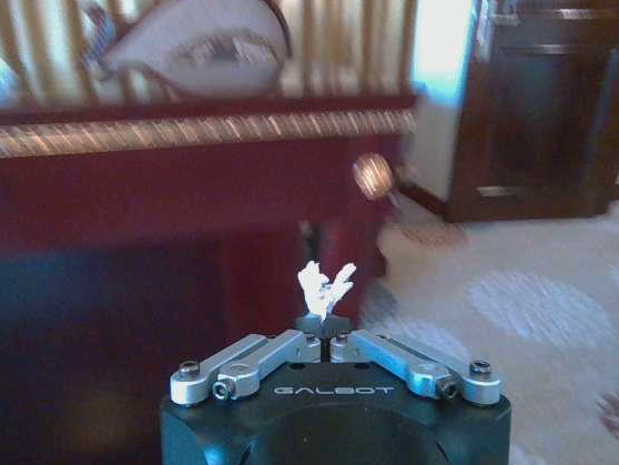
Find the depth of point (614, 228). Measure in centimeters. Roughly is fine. 213
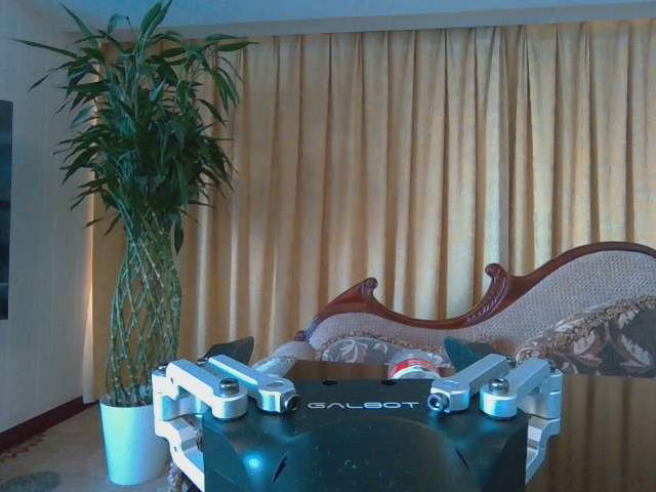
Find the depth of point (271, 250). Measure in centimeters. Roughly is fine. 248
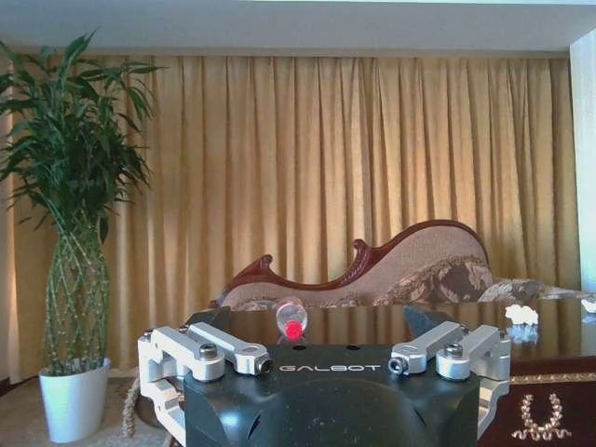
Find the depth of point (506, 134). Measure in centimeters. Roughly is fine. 287
